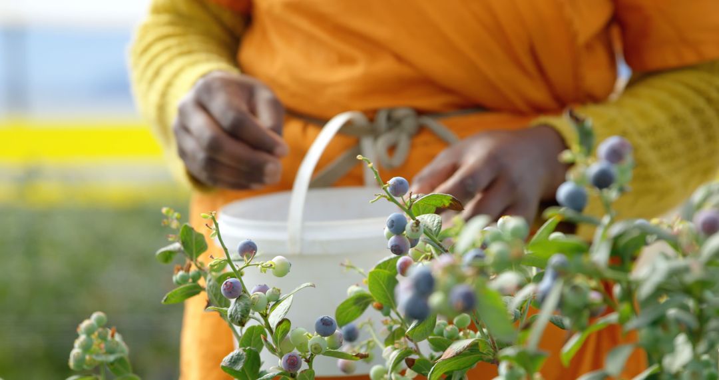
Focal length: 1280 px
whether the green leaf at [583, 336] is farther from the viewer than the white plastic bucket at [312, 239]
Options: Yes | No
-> No
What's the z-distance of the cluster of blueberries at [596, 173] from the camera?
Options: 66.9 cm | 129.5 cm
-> 66.9 cm
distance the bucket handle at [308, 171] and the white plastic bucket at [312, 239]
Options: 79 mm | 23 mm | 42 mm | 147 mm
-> 79 mm
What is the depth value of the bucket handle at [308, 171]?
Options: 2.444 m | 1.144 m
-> 1.144 m
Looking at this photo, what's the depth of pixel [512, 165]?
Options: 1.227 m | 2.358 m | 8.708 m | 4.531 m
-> 1.227 m
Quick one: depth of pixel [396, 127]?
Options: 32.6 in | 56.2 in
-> 56.2 in
